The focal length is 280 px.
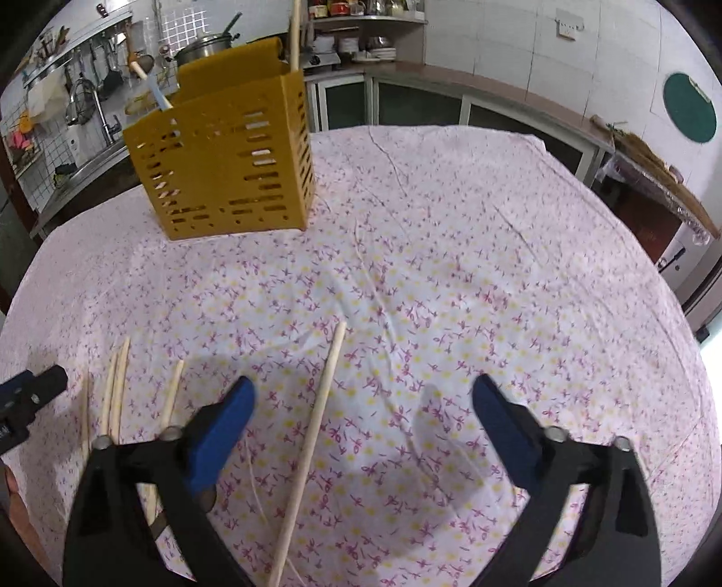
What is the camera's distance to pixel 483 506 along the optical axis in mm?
102

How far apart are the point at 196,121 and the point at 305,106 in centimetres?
9.6

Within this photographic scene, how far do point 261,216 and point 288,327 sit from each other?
0.353 feet

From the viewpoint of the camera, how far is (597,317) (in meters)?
0.163

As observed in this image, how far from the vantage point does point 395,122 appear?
1144mm

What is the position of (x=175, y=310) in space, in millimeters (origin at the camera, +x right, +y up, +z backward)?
(-142, -11, -179)

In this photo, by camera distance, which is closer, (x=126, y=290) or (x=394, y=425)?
(x=394, y=425)

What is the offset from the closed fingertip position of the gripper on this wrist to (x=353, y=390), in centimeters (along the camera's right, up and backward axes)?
(-0.6, -1.5, -1.7)

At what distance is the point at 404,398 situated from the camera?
142 mm

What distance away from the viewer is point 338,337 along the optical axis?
0.544ft

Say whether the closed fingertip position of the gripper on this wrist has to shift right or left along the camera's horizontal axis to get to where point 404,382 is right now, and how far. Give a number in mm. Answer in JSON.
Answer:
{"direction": "right", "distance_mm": 23}

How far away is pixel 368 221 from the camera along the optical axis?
0.754ft

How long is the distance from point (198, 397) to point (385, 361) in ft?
0.382

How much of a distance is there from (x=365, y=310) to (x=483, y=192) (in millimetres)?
190

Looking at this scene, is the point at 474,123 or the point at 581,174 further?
the point at 474,123

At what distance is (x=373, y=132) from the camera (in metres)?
0.357

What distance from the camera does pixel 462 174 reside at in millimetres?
279

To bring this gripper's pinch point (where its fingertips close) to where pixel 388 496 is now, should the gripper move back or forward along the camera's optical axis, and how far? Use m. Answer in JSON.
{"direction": "back", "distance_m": 0.018}

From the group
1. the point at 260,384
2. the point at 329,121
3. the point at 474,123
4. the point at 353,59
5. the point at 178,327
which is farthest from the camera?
the point at 353,59

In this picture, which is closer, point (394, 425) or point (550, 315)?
point (394, 425)

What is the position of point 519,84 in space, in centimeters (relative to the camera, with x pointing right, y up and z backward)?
(82.2, 110.9, -95.2)

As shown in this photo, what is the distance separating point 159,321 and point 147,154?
0.140 metres

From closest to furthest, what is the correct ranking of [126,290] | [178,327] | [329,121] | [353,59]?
1. [178,327]
2. [126,290]
3. [329,121]
4. [353,59]

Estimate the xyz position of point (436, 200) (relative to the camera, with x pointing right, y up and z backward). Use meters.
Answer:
(0.072, 0.092, -0.248)

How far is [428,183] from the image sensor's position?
266 mm

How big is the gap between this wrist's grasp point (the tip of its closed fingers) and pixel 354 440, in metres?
0.037

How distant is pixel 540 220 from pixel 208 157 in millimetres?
307
